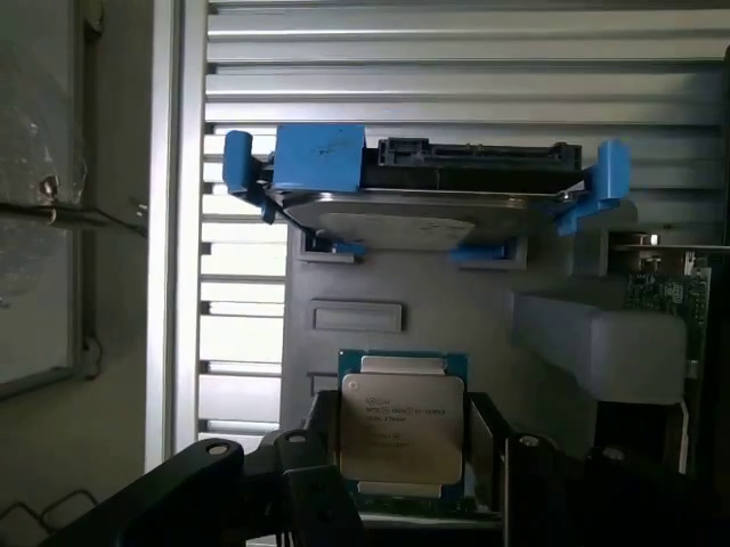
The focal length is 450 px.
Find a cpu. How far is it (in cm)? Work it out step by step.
Position in the image: (403, 415)
Endpoints: (395, 495), (401, 353)
Span in pixels = sqrt((401 - 395)**2 + (495 - 353)**2) = 142 px
Real span ~ 4.3 cm
Depth = focal length * real span / span in pixels = 450 * 4.3 / 142 = 13.6 cm
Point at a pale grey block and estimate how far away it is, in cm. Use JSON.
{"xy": [593, 341], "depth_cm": 14.6}
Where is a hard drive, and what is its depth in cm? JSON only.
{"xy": [422, 211], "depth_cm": 15.1}
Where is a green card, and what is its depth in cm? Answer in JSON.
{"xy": [662, 292], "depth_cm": 22.1}
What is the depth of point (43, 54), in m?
1.04
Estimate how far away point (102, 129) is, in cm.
113.2
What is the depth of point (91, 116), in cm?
113.4
